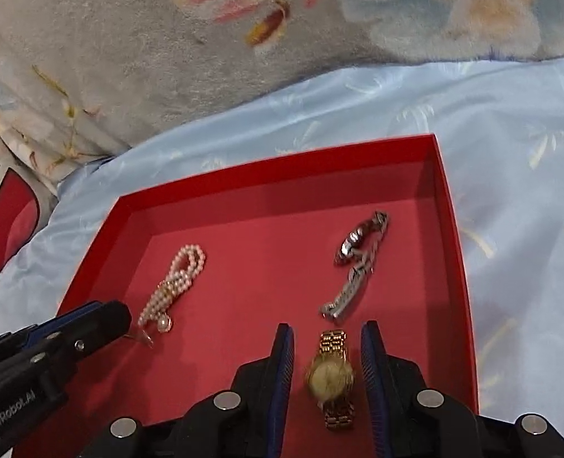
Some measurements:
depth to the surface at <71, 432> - 17.3 cm
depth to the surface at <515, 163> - 17.2 cm
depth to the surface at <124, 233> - 26.3 cm
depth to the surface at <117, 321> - 15.6 cm
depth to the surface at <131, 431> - 6.4 cm
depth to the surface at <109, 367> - 21.0 cm
